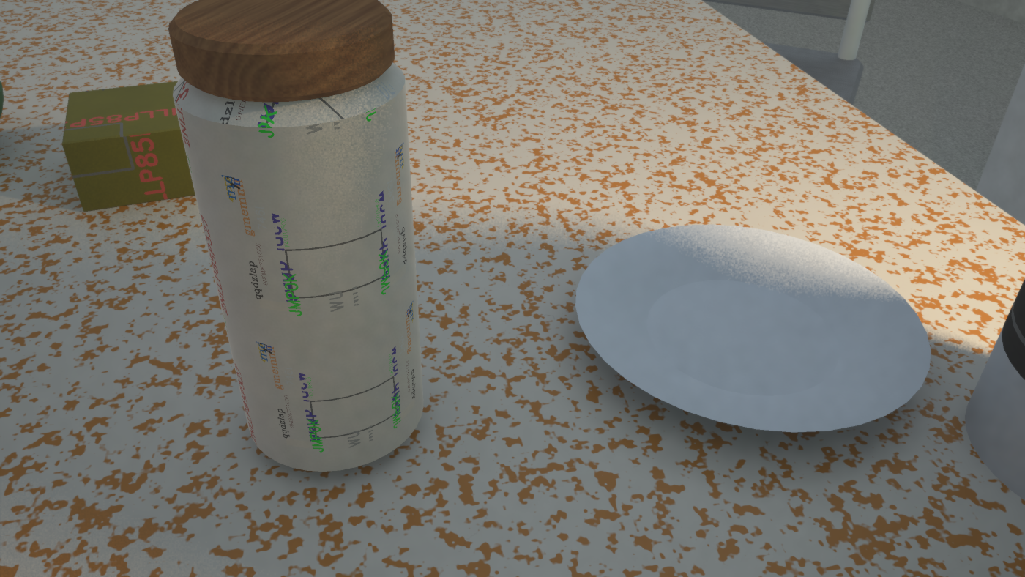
The plate at pixel (x=753, y=328) lies at roughly thirty-six centimetres from the camera.
The jar at pixel (x=307, y=219) lies at roughly twenty-two centimetres from the camera.
Point (x=929, y=444) lies at roughly thirty centimetres from the camera.
Point (x=151, y=165) lies at roughly forty-four centimetres from the camera.
Point (x=972, y=365) lies at roughly thirty-four centimetres from the camera.
Point (x=694, y=237) lies at roughly forty centimetres from the camera.
The distance from the camera to point (x=188, y=53) is twenty-one centimetres.
